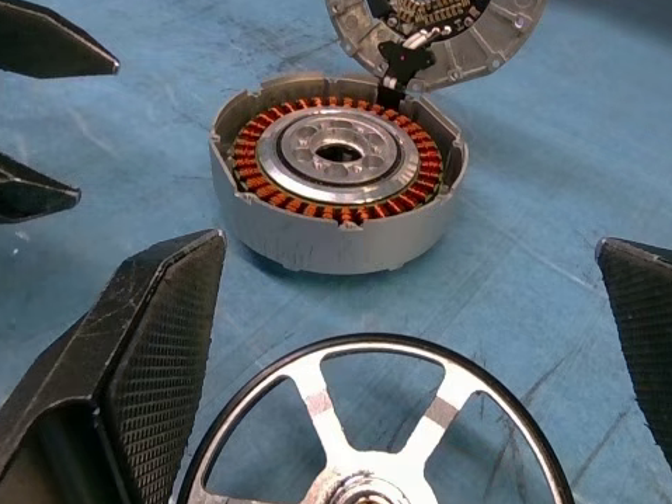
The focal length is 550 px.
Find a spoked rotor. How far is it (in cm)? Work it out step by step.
Location: (378, 461)
Opposite edges: (209, 432), (540, 432)
Span in pixels = 540 - 209 = 331 px
Real span ≈ 7.4 cm
Distance = focal length · real span / span in pixels = 550 · 7.4 / 331 = 12.3 cm
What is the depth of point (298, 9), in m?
0.367
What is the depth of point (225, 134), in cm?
21.0
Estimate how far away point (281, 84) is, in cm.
23.1
